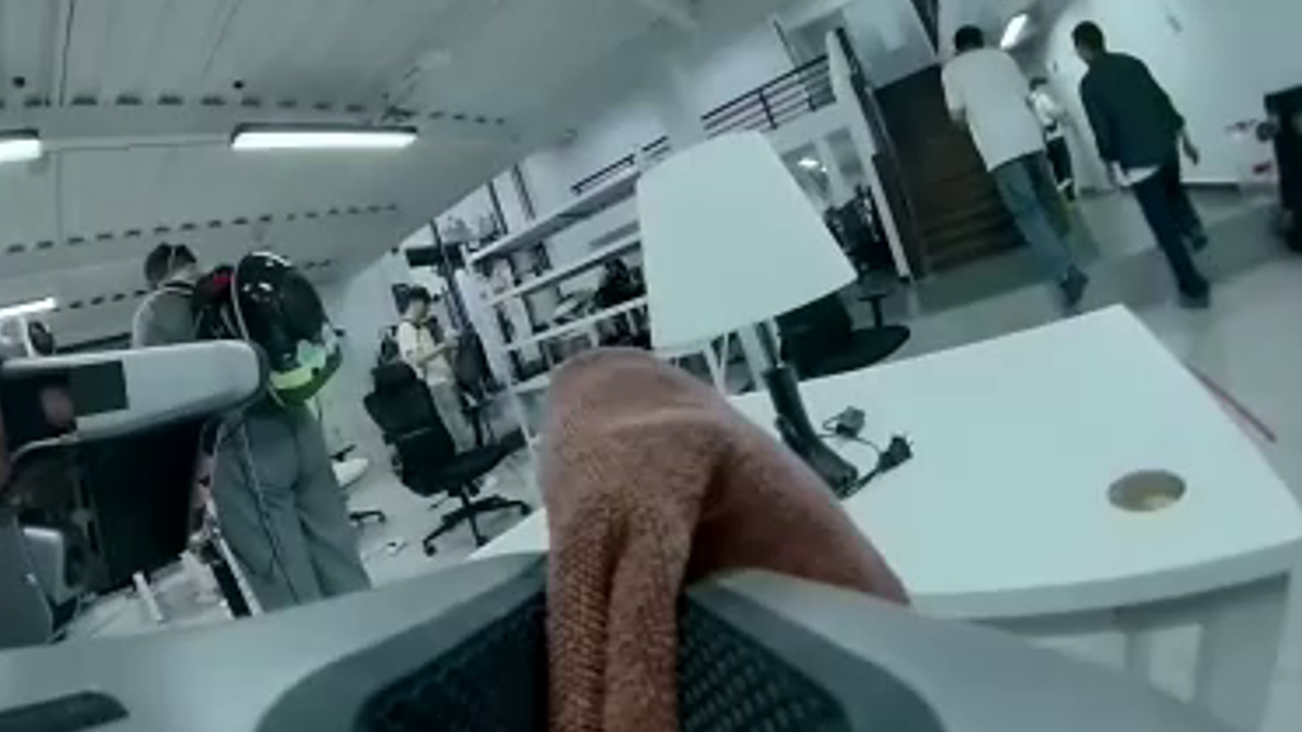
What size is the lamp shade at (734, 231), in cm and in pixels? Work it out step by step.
Actual span ≈ 16.6 cm
Edges: (644, 265), (808, 204)
Span in the image = √((808 − 644)² + (265 − 204)²) = 175 px
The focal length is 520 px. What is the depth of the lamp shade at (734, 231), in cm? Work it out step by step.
Distance = focal length × actual span / span in the image = 520 × 16.6 / 175 = 49.3 cm
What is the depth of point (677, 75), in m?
3.65
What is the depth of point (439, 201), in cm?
508.4
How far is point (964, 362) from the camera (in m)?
0.70
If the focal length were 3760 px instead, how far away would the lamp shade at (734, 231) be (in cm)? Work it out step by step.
Distance = focal length × actual span / span in the image = 3760 × 16.6 / 175 = 356.7 cm
